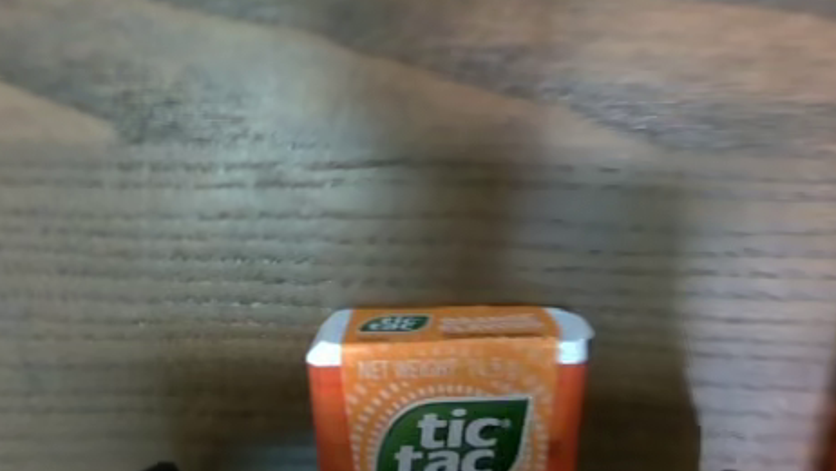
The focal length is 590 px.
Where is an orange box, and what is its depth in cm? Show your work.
Location: (444, 384)
Edge pixels: (319, 460), (574, 460)
Size in pixels = 574 − 319 = 255 px
True size ≈ 3.6 cm
Distance = focal length × true size ÷ size in pixels = 590 × 3.6 ÷ 255 = 8.3 cm
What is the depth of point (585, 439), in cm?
9.8
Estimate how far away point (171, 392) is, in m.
0.094
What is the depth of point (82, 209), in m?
0.086
